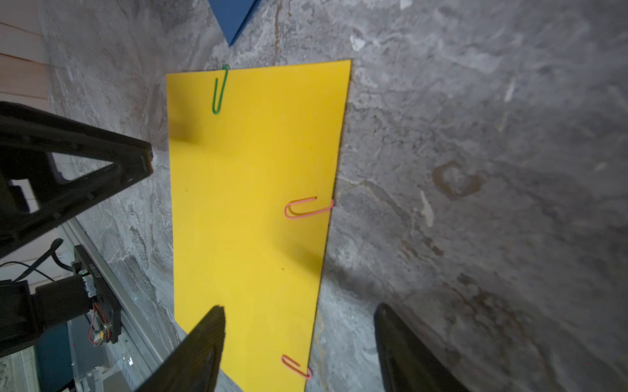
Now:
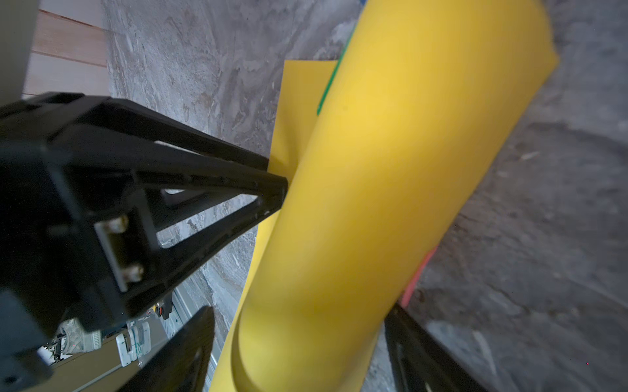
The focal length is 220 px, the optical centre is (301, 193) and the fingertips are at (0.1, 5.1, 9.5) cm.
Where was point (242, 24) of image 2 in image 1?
[158, 50]
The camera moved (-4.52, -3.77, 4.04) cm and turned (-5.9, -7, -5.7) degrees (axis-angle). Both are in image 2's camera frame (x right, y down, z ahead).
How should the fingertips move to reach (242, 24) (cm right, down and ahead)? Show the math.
Match in image 1: (158, 50)
Lens distortion: small
With the camera's turn undone = (158, 50) rotated by (5.9, 7, 5.7) degrees = (200, 14)
Parallax in x = 200 − 242 = -42 px
Pixels from centre = 200 − 301 = -101 px
Depth = (focal length × move right − pixels from centre × move ahead) / parallax = (220 × (-4.52) − (-101) × 4.04) / (-42) = (-994.4 − (-408.04)) / (-42) = -586.36 / (-42) = 14.0 cm
Right of the camera ≈ -3.8 cm
Down from the camera ≈ -10.1 cm
From the fingertips = (right, down, depth) − fingertips = (-3.8, -10.1, 14.0) − (0.1, 5.1, 9.5) = (-3.9, -15.2, 4.5) cm
Between the fingers? no
